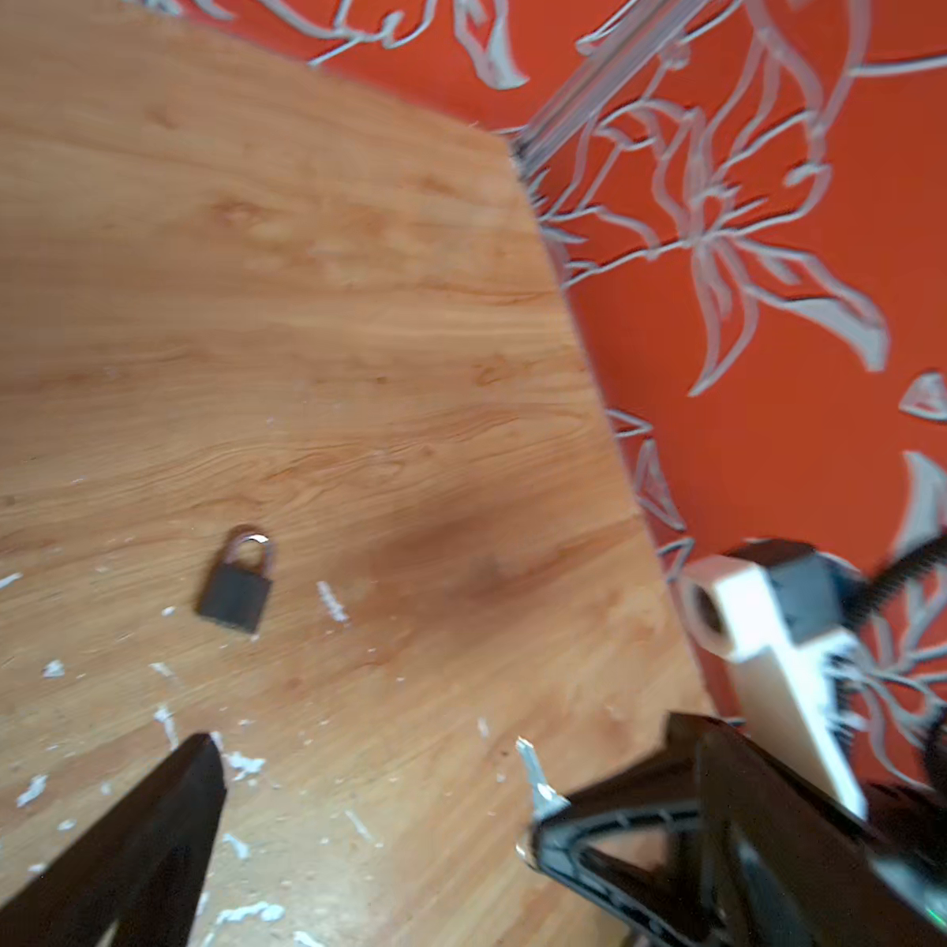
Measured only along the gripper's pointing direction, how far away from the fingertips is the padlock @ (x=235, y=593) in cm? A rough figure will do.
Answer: The padlock @ (x=235, y=593): 17 cm.
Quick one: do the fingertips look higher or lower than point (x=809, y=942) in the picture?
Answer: In the picture, the fingertips appear higher than point (x=809, y=942).
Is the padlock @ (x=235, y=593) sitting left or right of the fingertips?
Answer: Pretty sure it's left.
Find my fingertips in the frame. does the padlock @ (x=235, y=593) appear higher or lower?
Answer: The padlock @ (x=235, y=593) is higher in the frame.
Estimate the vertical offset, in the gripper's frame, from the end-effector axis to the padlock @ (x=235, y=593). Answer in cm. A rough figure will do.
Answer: Shift 10 cm down.
